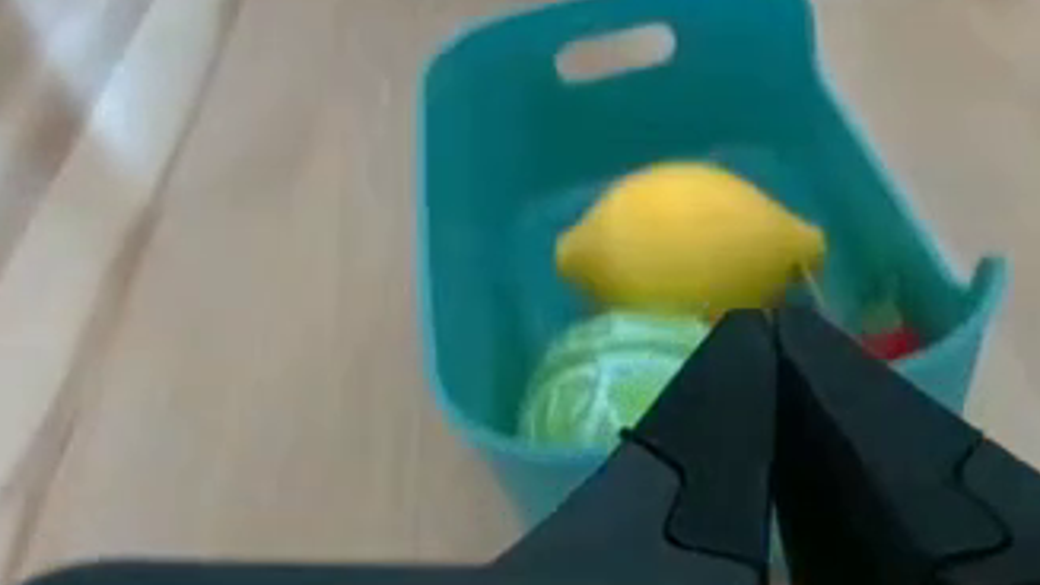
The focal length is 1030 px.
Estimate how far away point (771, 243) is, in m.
0.215
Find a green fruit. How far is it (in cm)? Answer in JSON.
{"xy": [612, 360], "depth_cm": 18.3}
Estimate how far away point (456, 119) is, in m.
0.253
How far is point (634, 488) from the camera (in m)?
0.066
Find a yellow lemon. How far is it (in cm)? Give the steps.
Location: (682, 246)
Endpoints: (575, 228), (822, 250)
Span in pixels = sqrt((822 - 575)^2 + (250 - 228)^2) = 248 px
Physical span: about 5.3 cm
Depth = focal length * physical span / span in pixels = 1030 * 5.3 / 248 = 22.0 cm
